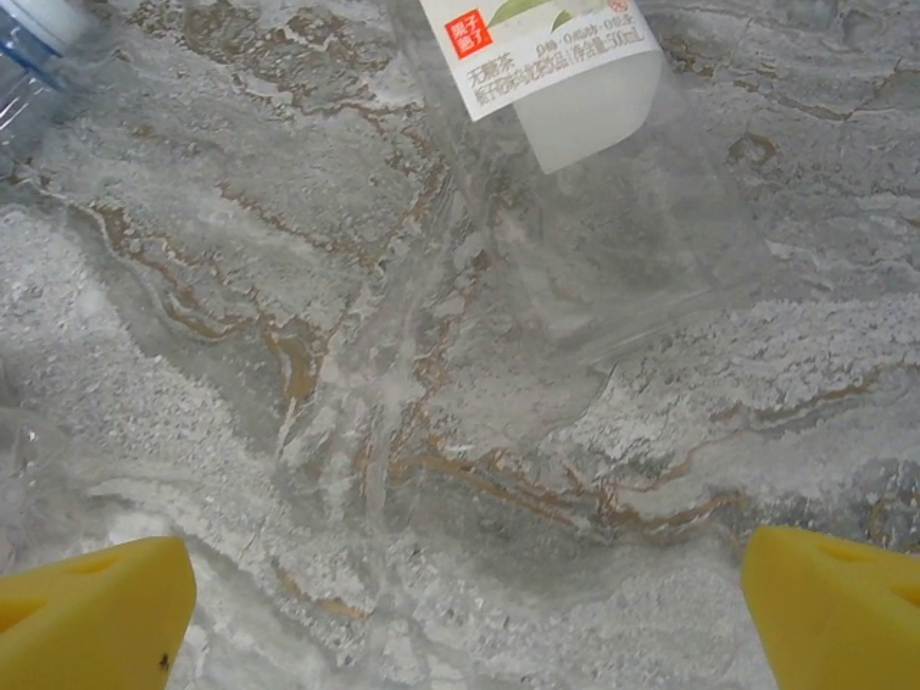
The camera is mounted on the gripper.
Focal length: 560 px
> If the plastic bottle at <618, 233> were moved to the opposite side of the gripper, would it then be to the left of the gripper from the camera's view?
yes
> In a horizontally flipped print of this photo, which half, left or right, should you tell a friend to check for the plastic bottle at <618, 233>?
left
